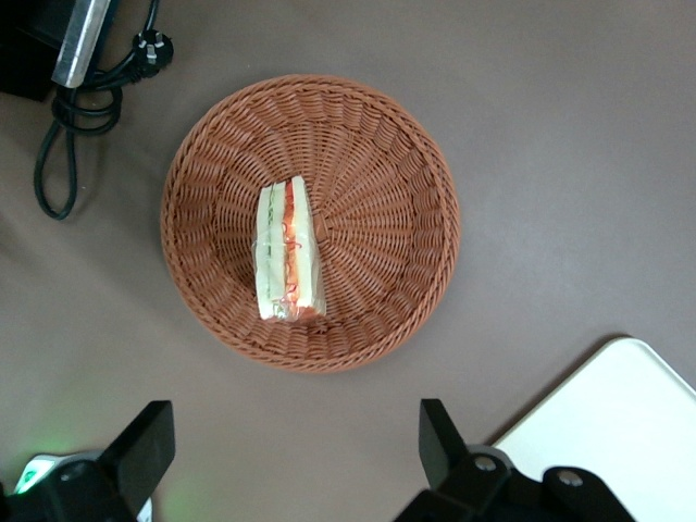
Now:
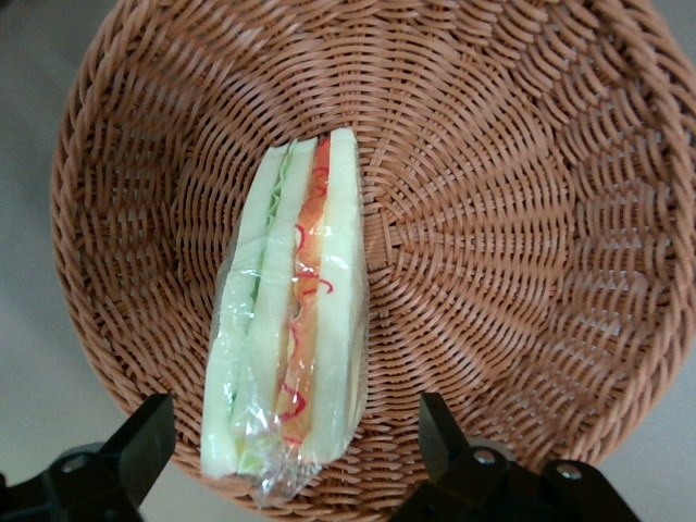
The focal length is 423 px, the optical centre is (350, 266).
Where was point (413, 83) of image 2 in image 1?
[327, 150]
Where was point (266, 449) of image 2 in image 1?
[284, 306]
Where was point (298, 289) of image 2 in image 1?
[287, 248]
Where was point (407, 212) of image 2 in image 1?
[332, 211]
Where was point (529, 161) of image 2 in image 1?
[386, 181]
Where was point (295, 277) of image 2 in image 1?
[285, 244]
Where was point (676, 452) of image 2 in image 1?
[483, 315]
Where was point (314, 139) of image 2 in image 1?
[284, 182]
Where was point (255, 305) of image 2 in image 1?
[270, 256]
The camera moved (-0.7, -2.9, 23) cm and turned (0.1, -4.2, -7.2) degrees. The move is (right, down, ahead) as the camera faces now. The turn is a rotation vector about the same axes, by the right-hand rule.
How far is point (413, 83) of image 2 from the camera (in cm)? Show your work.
Match in image 1: (327, 150)
Lens distortion: small
Corrected for the turn = (327, 150) rotated by (-0.1, 4.2, 7.2) degrees = (373, 151)
Parallax in y = 151 - 83 = 68 px
Pixels from centre = 151 - 266 = -115 px
Depth = (focal length * move down - pixels from centre * move ahead) / parallax = (423 * (-2.9) - (-115) * 23) / 68 = (-1226.7 - (-2645)) / 68 = 1418.3 / 68 = 20.9 cm
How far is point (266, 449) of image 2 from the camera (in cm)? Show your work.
Match in image 1: (284, 306)
Lens distortion: small
Corrected for the turn = (284, 306) rotated by (-0.1, 4.2, 7.2) degrees = (311, 300)
Parallax in y = 300 - 449 = -149 px
Pixels from centre = 300 - 266 = 34 px
Depth = (focal length * move down - pixels from centre * move ahead) / parallax = (423 * (-2.9) - 34 * 23) / (-149) = (-1226.7 - 782) / (-149) = -2008.7 / (-149) = 13.5 cm
